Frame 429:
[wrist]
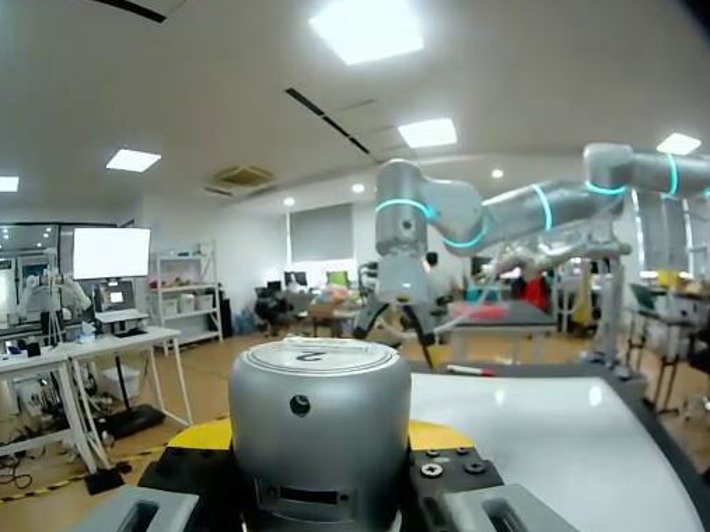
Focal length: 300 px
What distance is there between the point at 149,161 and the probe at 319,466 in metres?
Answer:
3.98 metres
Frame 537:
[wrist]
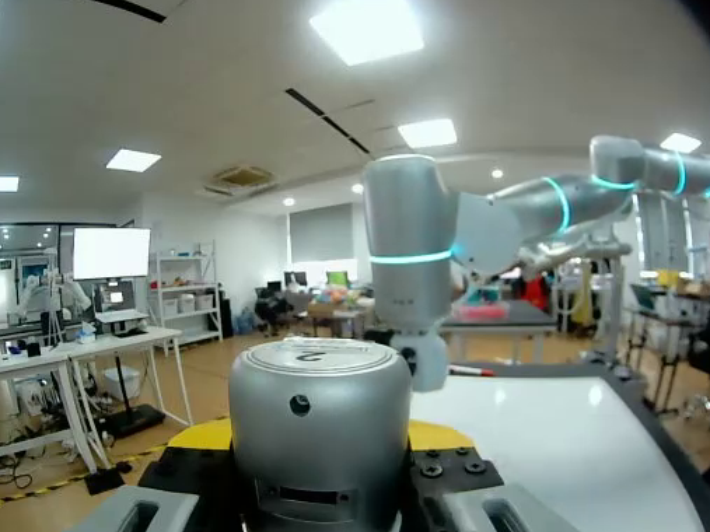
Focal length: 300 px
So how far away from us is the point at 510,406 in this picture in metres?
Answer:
0.51 metres
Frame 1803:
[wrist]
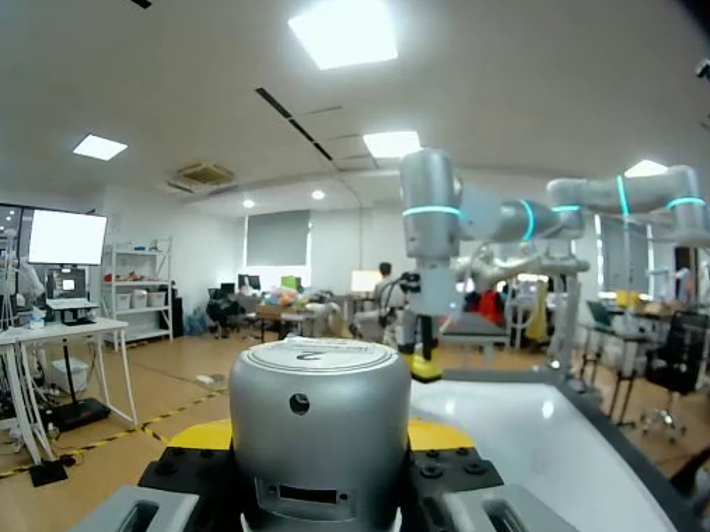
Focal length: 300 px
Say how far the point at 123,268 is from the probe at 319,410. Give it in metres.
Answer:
5.14 metres
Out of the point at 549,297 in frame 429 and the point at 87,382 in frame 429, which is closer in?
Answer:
the point at 87,382 in frame 429
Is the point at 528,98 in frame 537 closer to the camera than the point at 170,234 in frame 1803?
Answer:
yes
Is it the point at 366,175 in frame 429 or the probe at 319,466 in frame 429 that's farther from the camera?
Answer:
the point at 366,175 in frame 429
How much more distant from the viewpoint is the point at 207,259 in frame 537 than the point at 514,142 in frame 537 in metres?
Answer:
1.62 metres
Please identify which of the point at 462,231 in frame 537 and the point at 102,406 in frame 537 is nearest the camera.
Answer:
the point at 462,231 in frame 537
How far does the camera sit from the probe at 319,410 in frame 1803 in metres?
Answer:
0.06 metres
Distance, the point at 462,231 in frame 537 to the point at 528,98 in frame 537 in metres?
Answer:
2.91 metres
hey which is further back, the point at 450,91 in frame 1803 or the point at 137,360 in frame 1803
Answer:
the point at 137,360 in frame 1803
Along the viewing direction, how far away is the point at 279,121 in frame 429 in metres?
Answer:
2.70 metres
